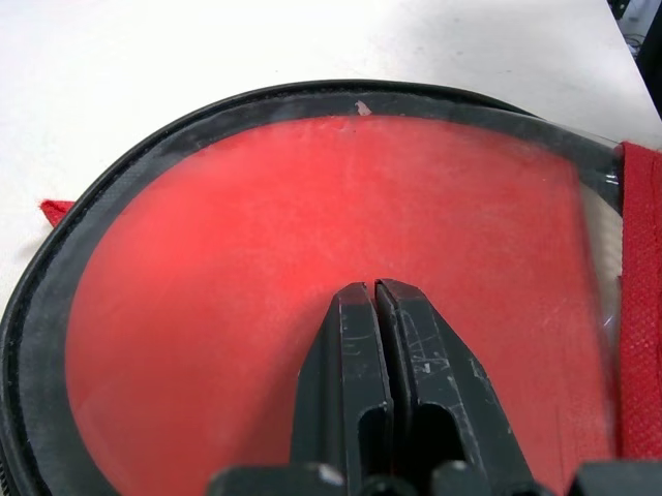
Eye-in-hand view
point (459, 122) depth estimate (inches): 6
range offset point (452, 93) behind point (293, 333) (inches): 2
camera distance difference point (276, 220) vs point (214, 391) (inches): 1
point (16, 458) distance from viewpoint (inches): 3
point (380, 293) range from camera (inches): 4
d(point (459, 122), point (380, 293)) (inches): 4
